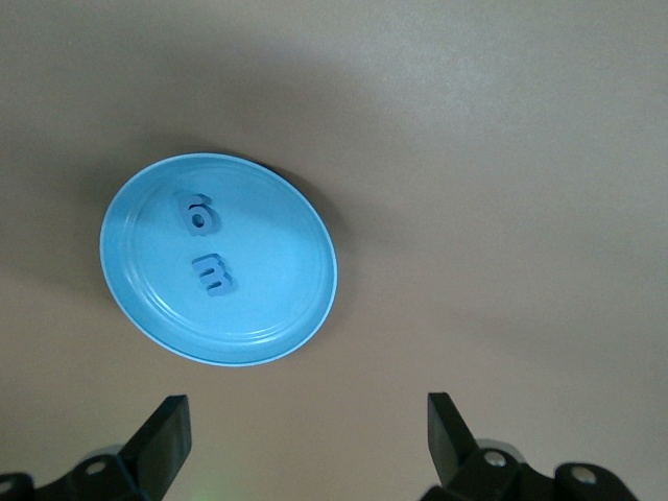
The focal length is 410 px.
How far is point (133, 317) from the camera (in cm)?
35.4
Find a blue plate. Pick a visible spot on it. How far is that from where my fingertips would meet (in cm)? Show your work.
Where the fingertips would meet: at (309, 399), depth: about 16.4 cm
Blue plate: at (219, 258), depth: about 34.8 cm
Ahead = object depth - fingertip depth = 34.8 - 16.4 = 18.4 cm
Right of the fingertips: about -9.0 cm
Down from the fingertips: about -5.4 cm
Straight-line distance = sqrt(ahead^2 + right^2 + down^2) = sqrt(18.4^2 + (-9.0)^2 + (-5.4)^2) = 21.2 cm
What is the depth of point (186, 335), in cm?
37.5
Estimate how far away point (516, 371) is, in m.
0.398
